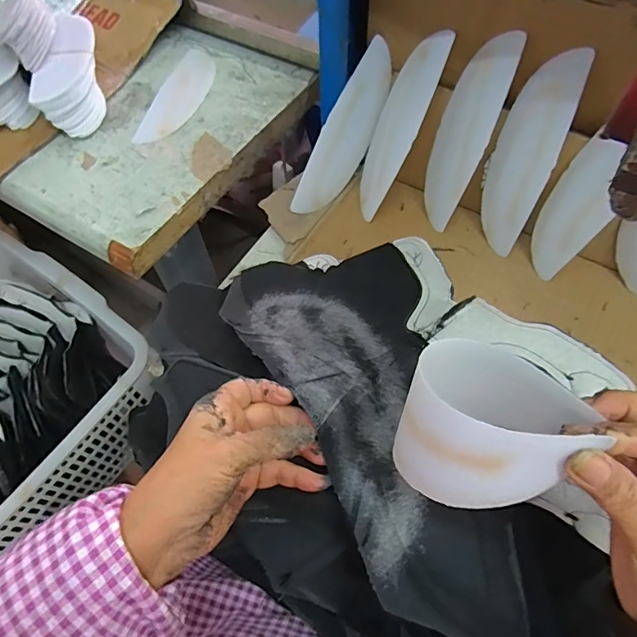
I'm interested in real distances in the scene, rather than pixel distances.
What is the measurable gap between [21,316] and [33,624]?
0.613m

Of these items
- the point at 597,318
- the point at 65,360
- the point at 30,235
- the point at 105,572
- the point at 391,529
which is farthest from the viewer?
the point at 30,235

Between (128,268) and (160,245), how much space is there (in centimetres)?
4.8

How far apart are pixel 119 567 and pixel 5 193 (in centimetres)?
54.1

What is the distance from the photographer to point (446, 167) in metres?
0.563

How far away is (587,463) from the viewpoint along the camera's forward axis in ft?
0.683

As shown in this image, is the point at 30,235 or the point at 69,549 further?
the point at 30,235

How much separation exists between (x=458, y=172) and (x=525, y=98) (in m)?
0.100

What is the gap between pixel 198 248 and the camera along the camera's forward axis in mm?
989

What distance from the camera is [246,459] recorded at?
0.886ft

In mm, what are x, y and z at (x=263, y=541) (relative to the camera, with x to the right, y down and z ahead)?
(-40, 160, 328)

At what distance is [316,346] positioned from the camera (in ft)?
1.197

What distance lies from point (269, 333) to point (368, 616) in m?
0.225

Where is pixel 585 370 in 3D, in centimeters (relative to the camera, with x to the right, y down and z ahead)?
(17.7, 3.5, 30.5)

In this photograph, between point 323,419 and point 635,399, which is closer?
point 635,399

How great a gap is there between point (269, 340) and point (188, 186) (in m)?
0.302

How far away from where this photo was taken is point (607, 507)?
213 mm

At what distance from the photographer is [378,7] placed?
0.522m

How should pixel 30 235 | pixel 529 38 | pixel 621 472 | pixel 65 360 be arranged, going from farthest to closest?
pixel 30 235 → pixel 65 360 → pixel 529 38 → pixel 621 472

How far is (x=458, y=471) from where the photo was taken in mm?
223

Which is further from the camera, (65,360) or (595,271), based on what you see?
(65,360)

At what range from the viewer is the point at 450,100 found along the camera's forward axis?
546 mm

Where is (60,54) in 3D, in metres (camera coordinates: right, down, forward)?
(-0.352, -0.360, 0.625)
